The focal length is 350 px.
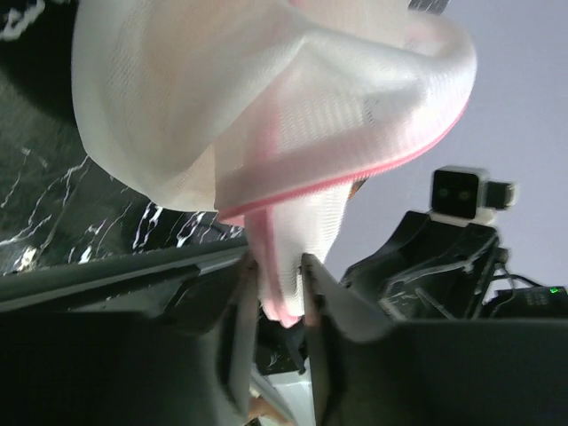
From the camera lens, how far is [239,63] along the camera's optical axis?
0.355ft

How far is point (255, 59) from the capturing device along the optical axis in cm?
10.6

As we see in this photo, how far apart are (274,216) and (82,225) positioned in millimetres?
137

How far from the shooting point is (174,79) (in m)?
0.122

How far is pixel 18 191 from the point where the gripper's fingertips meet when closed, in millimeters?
121

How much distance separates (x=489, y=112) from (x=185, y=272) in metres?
0.614

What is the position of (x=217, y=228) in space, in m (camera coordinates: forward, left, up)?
(0.371, 0.072, -0.013)

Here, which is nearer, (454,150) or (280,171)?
(280,171)

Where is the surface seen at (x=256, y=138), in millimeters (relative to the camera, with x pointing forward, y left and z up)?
(113, 9, 25)

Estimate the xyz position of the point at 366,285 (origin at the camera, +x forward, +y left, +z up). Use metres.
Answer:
(0.225, -0.052, -0.045)

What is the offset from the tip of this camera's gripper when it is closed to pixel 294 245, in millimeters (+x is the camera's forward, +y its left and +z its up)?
(-16, -5, 8)

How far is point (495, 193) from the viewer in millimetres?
287

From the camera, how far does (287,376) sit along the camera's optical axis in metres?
0.411

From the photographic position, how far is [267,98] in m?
0.110

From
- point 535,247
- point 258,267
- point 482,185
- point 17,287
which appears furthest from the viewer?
point 535,247

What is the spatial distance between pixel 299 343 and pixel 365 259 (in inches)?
9.00

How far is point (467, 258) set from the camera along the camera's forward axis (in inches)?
9.28

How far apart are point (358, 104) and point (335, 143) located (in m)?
0.015

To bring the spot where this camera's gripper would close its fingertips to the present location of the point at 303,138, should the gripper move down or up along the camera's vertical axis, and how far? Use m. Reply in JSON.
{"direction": "up", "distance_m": 0.044}

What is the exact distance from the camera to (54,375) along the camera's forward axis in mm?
31

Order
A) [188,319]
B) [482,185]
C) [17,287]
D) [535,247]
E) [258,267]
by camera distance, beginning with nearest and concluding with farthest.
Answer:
[188,319] → [258,267] → [17,287] → [482,185] → [535,247]

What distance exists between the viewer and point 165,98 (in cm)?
12.4

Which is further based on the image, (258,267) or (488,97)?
(488,97)

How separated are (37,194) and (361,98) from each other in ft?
0.499

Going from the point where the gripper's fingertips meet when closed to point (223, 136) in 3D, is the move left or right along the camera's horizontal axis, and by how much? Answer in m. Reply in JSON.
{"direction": "left", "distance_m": 0.019}

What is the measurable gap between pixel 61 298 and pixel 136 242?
59 mm

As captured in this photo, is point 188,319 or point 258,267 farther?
point 258,267
